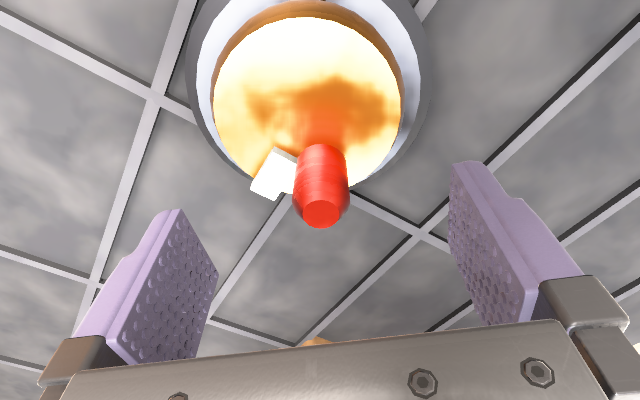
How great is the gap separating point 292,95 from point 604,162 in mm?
170

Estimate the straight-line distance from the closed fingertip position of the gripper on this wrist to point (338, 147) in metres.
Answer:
0.035

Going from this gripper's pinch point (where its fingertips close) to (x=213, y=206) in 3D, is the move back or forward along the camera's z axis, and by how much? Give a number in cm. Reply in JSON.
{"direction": "forward", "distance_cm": 7.0}

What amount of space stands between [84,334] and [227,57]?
0.314 ft

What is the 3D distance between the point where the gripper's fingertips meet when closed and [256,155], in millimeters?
42

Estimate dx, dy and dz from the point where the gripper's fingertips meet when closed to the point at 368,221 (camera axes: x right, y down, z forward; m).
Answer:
(0.029, 0.003, 0.076)

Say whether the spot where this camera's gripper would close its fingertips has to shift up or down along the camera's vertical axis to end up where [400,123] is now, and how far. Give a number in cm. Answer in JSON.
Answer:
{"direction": "up", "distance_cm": 4.1}

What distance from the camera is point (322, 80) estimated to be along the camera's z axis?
0.127m

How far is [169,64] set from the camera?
0.490ft

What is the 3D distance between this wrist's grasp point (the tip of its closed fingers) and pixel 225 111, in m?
0.058

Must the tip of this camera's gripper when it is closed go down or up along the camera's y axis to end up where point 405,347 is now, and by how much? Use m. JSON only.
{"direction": "down", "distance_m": 0.016}

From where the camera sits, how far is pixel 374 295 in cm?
24.9

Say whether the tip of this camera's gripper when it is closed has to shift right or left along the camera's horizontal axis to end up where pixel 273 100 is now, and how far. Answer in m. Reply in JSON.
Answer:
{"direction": "left", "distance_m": 0.018}

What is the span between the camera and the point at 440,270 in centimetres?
23.3

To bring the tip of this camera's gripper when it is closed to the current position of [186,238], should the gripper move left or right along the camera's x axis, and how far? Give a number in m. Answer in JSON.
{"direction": "left", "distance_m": 0.049}

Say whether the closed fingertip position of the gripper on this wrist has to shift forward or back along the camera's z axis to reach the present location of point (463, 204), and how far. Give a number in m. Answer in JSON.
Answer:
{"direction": "back", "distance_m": 0.026}

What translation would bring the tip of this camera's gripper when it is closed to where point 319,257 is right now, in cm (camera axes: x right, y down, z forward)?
(-0.1, 2.8, 9.5)

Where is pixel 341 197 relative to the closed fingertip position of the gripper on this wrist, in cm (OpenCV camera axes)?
(0.7, -1.1, -0.8)

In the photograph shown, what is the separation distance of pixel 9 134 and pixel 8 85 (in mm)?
28

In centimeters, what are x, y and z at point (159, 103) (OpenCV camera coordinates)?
(-7.5, -4.5, 16.0)
